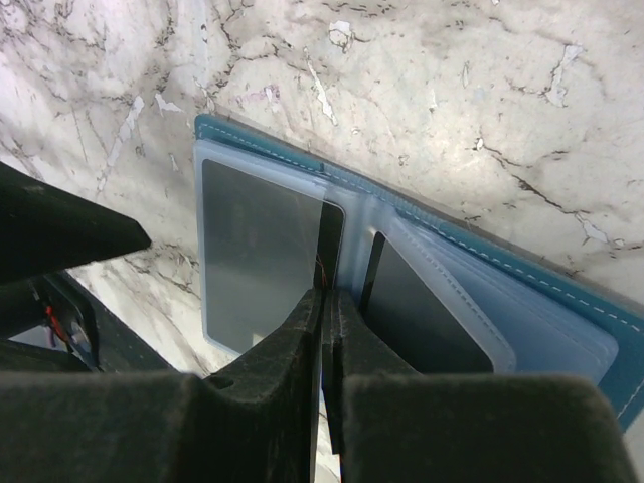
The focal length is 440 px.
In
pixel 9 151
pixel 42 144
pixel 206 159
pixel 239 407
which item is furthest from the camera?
pixel 9 151

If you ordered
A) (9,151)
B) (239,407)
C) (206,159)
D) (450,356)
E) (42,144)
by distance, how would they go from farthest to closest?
(9,151) > (42,144) > (206,159) > (450,356) > (239,407)

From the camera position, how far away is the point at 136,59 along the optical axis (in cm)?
18.9

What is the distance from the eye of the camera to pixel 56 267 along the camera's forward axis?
0.166m

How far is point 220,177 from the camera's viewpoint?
15.1 cm

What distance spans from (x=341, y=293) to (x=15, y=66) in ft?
0.912

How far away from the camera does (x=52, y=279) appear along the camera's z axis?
1.263 feet

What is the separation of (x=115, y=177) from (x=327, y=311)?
0.580ft

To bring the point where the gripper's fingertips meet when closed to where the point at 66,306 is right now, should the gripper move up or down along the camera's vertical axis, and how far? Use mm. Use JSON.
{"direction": "down", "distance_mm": 36}

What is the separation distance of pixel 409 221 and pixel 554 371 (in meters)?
0.052

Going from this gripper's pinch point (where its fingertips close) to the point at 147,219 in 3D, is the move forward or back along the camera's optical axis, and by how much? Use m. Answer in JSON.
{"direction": "forward", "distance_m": 0.088}

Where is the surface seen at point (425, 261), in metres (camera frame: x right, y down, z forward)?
(0.027, 0.005, 0.113)

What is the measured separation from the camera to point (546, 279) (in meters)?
0.098

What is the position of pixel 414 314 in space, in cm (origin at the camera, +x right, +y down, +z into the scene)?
(2.6, 2.0, 12.0)

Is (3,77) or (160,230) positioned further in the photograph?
(3,77)

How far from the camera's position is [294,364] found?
0.084m

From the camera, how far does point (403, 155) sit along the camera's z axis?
0.119 metres

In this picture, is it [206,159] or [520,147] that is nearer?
[520,147]

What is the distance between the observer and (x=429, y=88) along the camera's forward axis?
10.7 cm

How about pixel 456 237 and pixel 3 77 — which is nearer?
pixel 456 237

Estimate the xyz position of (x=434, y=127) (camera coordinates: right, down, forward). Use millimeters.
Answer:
(29, -29, 110)

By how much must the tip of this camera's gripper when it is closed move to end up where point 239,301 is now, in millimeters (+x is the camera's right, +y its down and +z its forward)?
(-34, 4, 23)

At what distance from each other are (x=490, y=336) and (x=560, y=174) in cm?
4.2

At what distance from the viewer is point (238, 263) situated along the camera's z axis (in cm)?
16.3

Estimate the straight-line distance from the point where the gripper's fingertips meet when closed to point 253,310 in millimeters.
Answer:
36

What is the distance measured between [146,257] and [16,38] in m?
0.151

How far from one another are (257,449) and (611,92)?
0.089 m
